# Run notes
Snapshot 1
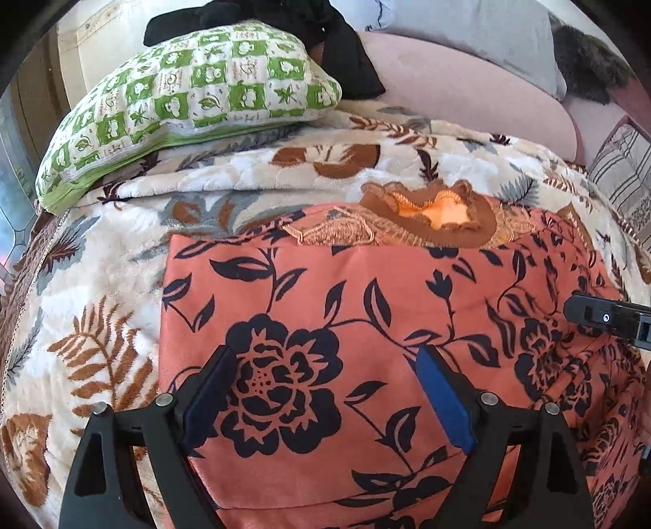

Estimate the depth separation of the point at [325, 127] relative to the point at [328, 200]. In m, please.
Roughly 0.107 metres.
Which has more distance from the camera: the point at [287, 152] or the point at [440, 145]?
That would be the point at [440, 145].
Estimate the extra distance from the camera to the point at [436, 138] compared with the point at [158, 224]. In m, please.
Looks like 0.127 metres.
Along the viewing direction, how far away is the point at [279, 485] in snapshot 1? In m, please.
I'd say 0.079 metres.
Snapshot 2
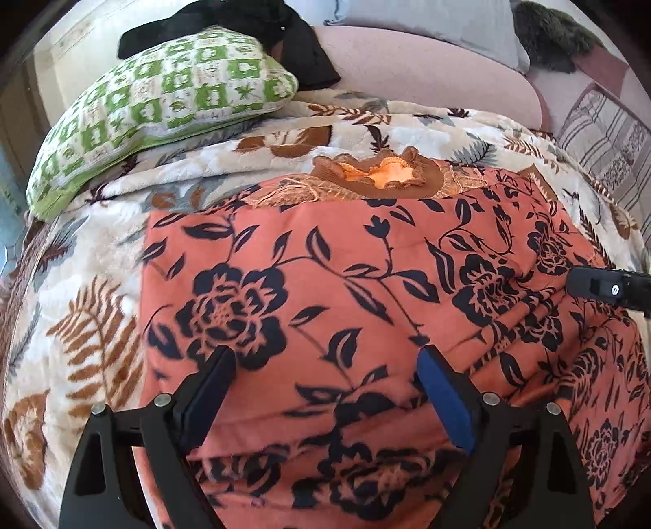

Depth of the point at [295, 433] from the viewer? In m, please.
Somewhere near 0.096 metres.
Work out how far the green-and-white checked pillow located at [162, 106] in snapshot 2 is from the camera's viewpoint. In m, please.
Roughly 0.222 metres from the viewpoint.
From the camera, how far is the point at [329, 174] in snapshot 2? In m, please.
The point at [329, 174] in snapshot 2 sits about 0.227 metres away.
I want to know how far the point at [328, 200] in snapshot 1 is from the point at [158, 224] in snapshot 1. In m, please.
Best guess: 0.173 metres.
